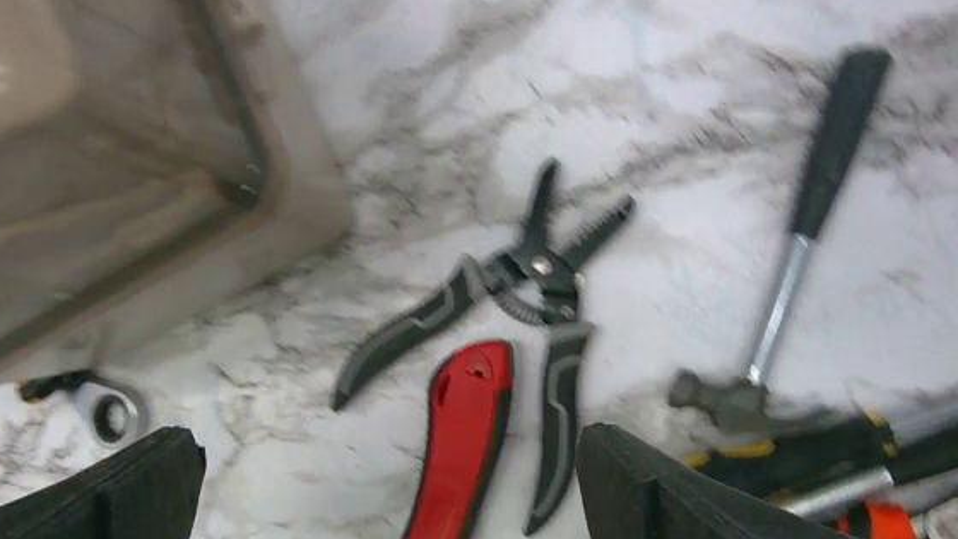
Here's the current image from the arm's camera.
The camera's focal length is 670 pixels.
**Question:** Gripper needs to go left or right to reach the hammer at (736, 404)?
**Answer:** right

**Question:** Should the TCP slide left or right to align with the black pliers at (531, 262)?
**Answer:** right

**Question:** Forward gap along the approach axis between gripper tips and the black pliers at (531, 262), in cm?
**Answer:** approx. 15.4 centimeters

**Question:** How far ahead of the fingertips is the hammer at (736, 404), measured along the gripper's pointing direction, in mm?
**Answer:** approx. 84 millimeters

